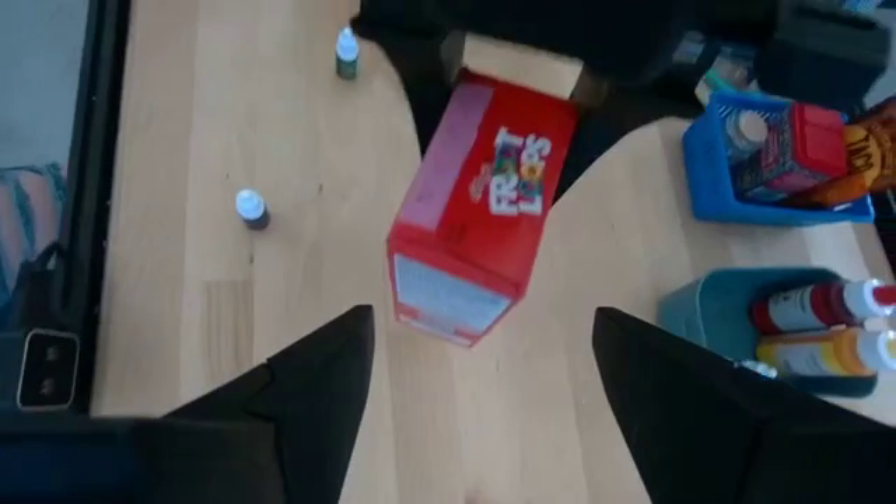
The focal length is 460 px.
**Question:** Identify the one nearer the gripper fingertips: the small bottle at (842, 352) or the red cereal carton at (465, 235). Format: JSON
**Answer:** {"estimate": "red cereal carton"}

